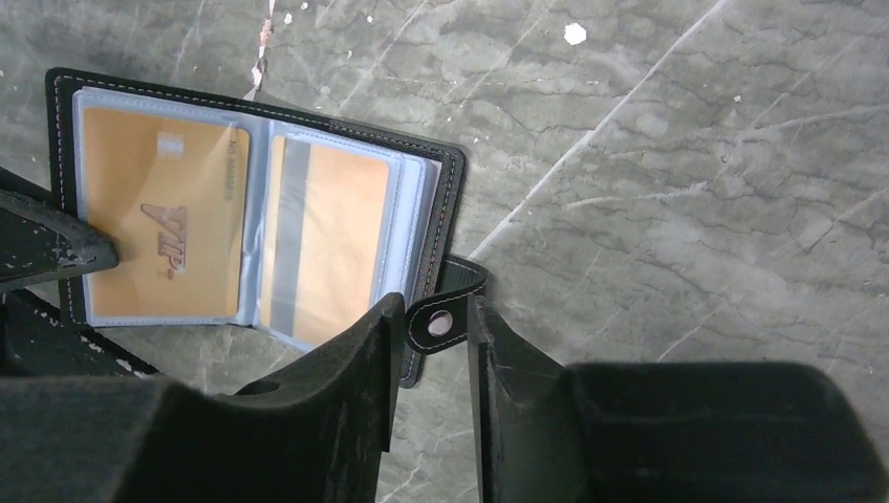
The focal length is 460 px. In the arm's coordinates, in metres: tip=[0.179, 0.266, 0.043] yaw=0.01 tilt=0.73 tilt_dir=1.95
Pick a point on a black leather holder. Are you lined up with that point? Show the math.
Black leather holder: at (452, 278)
Spot straight below the gripper: (444, 298)
Gap right in the picture ≈ -0.004 m
Gap up in the picture ≈ 0.001 m
Picture right, in the arm's axes = (cos(yaw), sin(yaw)) = (cos(0.01), sin(0.01)) = (1.000, 0.010)
Picture up, in the arm's axes = (-sin(yaw), cos(yaw)) = (-0.010, 1.000)
Move = gap right × picture right + gap up × picture up = -0.004 × (1.000, 0.010) + 0.001 × (-0.010, 1.000) = (-0.004, 0.001) m
New position = tip + move = (0.179, 0.266) + (-0.004, 0.001) = (0.175, 0.267) m
Length of the move = √((-0.004)² + 0.001²) = 0.004 m
Lined up (within 0.02 m)? 0.004 < 0.02, so yes
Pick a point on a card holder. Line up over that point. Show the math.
Card holder: at (273, 209)
Spot straight below the gripper: (444, 298)
Gap right in the picture ≈ -0.080 m
Gap up in the picture ≈ 0.027 m
Picture right, in the arm's axes = (cos(yaw), sin(yaw)) = (cos(0.01), sin(0.01)) = (1.000, 0.010)
Picture up, in the arm's axes = (-sin(yaw), cos(yaw)) = (-0.010, 1.000)
Move = gap right × picture right + gap up × picture up = -0.080 × (1.000, 0.010) + 0.027 × (-0.010, 1.000) = (-0.080, 0.026) m
New position = tip + move = (0.179, 0.266) + (-0.080, 0.026) = (0.099, 0.292) m
Length of the move = √((-0.080)² + 0.026²) = 0.084 m
Lined up to begin with (within 0.02 m)? 0.084 ≥ 0.02, so no
